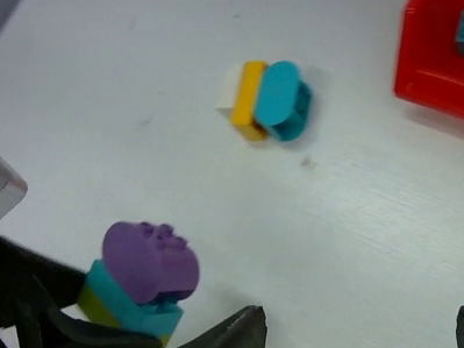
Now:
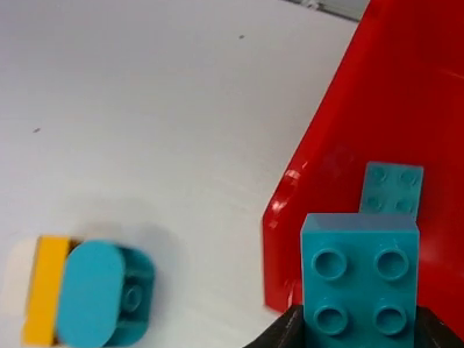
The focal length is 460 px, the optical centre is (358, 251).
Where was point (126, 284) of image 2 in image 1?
[299, 89]
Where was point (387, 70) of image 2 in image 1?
out of view
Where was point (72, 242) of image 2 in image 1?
[265, 65]
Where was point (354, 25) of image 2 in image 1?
out of view
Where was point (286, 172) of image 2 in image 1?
out of view
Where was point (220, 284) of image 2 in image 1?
[356, 99]
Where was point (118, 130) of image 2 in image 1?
[290, 13]
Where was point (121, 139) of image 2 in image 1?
[292, 18]
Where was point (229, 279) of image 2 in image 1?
[362, 96]
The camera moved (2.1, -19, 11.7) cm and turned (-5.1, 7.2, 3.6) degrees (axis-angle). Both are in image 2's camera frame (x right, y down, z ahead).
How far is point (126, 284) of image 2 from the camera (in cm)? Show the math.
Same point in image 1: (299, 89)
Lens distortion: small
With the camera's turn undone = (299, 89) rotated by (5.1, -7.2, -3.6) degrees = (223, 43)
Parallax in y = 43 − 284 = -241 px
Pixels from centre = 43 − 251 = -208 px
Depth = (focal length × move down − pixels from centre × move ahead) / parallax = (460 × (-19) − (-208) × 11.7) / (-241) = (-8740 − (-2433.6)) / (-241) = -6306.4 / (-241) = 26.2 cm
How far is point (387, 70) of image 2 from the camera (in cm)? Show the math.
Same point in image 1: out of view, so can't triangulate
Estimated depth ≈ 22.3 cm
